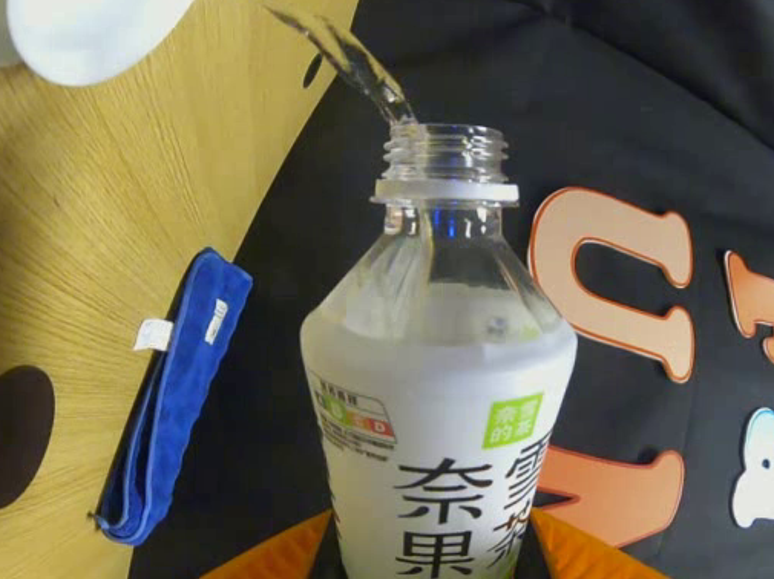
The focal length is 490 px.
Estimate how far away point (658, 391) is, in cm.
59.7
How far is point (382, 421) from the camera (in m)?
0.081
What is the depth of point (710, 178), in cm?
78.7
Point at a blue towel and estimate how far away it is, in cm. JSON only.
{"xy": [212, 294], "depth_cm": 41.0}
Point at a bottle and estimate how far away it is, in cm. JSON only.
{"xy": [437, 340], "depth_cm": 8.0}
